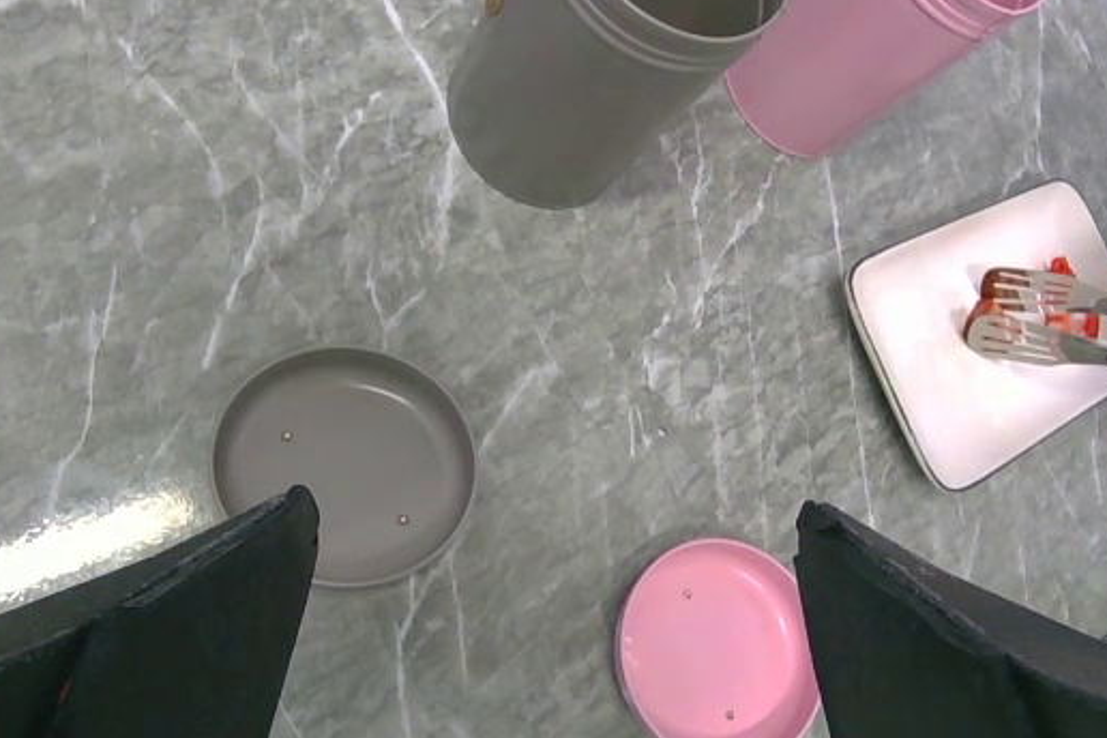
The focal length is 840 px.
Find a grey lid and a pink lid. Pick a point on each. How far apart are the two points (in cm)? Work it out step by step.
Grey lid: at (348, 423), depth: about 38.7 cm
Pink lid: at (715, 670), depth: about 43.4 cm
Gap across the image: about 21.8 cm
Depth gap = 43.4 - 38.7 = 4.7 cm
Total distance = sqrt(gap across the image^2 + depth gap^2) = sqrt(21.8^2 + 4.7^2) = 22.3 cm
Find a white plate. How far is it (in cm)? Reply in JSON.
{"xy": [968, 410], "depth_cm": 53.9}
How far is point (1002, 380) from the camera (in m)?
0.562
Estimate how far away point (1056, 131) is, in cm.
66.1
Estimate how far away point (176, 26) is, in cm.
39.5
